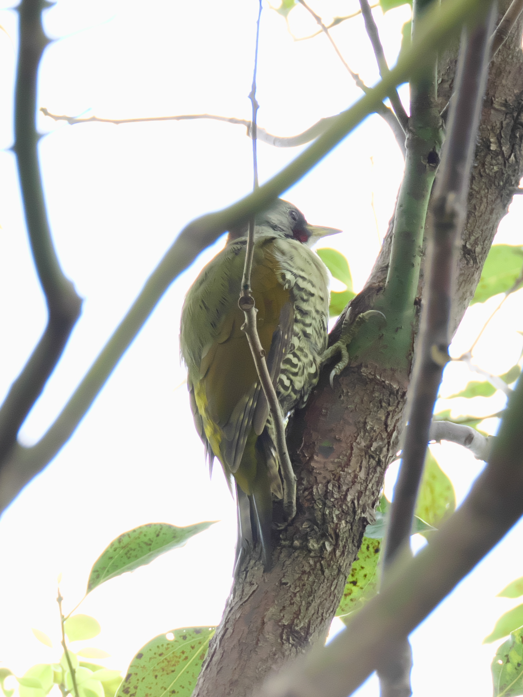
The japanese green woodpecker located at [233, 358] measures 10.2 centimetres across.
Judging from the image, the leaf with brown spots located at [139, 548] is about 8.6 centimetres long.
From the leaf with brown spots located at [139, 548] to the japanese green woodpecker located at [233, 358] it is 15.1 centimetres.
Seen from the camera, the japanese green woodpecker located at [233, 358] lies at a depth of 69.3 centimetres.
